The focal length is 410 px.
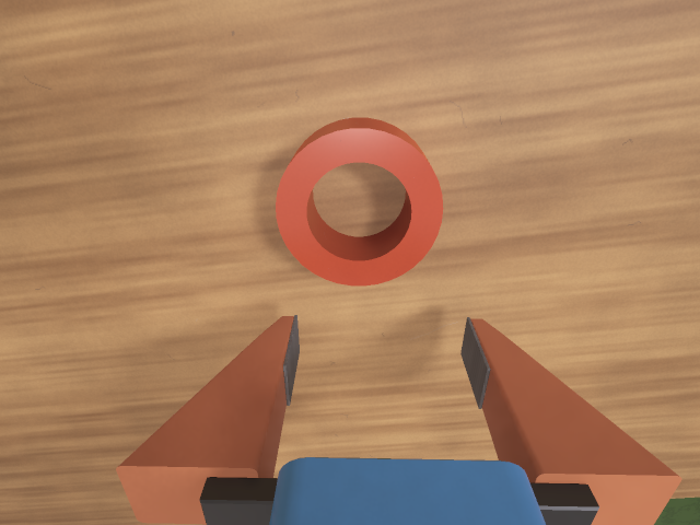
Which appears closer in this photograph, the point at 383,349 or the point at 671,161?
the point at 671,161

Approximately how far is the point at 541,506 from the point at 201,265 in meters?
0.13

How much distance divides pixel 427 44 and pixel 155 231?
111 mm

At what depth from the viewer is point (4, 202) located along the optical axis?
147 mm

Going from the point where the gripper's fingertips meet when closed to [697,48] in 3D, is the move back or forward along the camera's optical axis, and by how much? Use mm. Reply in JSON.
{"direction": "back", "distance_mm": 31}

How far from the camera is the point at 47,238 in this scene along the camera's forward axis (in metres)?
0.15

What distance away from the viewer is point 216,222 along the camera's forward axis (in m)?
0.15

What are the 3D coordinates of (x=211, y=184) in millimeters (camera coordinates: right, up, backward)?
(-48, 27, -142)

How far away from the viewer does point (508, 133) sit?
132 mm

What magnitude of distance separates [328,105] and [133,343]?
0.13 meters

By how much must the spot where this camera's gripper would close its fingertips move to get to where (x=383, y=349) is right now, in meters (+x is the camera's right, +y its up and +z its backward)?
(0.003, -0.010, -0.024)

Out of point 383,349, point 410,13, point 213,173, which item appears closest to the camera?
point 410,13

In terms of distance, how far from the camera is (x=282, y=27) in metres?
0.12

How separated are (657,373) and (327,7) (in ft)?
0.63

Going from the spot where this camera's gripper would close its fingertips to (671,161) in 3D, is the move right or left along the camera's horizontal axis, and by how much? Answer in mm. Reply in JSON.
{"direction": "right", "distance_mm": 94}

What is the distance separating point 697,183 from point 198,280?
0.590 feet

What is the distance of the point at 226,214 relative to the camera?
0.15m

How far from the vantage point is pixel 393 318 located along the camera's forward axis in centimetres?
16.6

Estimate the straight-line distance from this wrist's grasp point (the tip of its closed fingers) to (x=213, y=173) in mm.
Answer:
82

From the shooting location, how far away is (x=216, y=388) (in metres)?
0.11

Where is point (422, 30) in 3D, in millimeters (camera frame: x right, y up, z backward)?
(21, 67, -119)

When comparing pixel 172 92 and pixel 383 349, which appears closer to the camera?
pixel 172 92

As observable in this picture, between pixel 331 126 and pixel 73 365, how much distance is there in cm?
15.7

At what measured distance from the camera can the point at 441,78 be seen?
125mm

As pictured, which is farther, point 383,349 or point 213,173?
point 383,349

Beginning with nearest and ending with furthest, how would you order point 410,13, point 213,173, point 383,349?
point 410,13 < point 213,173 < point 383,349

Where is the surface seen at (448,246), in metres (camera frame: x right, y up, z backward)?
(0.036, 0.006, -0.151)
